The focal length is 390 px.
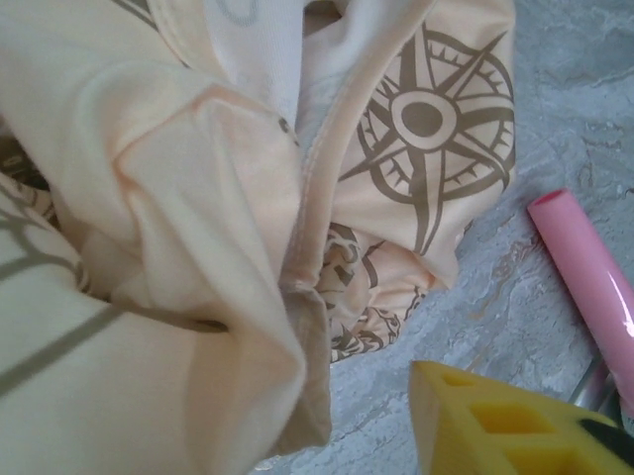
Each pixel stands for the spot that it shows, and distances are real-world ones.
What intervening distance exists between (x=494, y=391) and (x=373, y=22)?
0.323 feet

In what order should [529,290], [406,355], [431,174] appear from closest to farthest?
[431,174], [406,355], [529,290]

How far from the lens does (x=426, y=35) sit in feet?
0.438

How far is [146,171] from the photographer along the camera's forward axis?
64mm

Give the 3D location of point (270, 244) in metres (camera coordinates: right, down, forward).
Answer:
(-0.010, 0.001, 0.080)

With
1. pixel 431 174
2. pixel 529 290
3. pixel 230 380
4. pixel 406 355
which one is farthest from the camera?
pixel 529 290

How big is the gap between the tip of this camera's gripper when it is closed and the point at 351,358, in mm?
81

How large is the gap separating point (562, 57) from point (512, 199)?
98 mm

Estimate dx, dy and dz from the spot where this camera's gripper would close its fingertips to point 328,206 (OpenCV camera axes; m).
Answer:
(0.000, -0.043, 0.007)

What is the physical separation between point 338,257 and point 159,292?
0.058m

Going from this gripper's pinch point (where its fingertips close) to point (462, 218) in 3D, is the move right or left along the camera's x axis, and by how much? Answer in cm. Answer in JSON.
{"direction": "right", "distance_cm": 4.2}

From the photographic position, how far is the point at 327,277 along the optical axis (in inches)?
4.45

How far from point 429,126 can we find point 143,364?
108 mm

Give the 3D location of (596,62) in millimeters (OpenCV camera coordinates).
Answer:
(171, -109, 239)

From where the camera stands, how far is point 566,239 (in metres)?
0.197

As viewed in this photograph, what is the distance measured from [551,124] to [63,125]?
24.1 cm

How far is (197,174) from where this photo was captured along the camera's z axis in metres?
0.066

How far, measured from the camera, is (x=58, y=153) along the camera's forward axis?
6.5cm

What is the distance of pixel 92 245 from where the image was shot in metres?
0.074

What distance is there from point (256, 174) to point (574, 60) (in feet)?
0.806

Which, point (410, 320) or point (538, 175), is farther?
point (538, 175)

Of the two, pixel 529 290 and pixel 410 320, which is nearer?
pixel 410 320

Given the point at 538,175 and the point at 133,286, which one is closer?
the point at 133,286

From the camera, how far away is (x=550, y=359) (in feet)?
0.696

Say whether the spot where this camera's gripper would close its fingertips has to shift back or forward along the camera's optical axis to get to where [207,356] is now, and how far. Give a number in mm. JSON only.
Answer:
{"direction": "back", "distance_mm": 31}

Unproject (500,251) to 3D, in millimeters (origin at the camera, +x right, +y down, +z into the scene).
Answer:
(94, 7, 204)

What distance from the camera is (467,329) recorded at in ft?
0.634
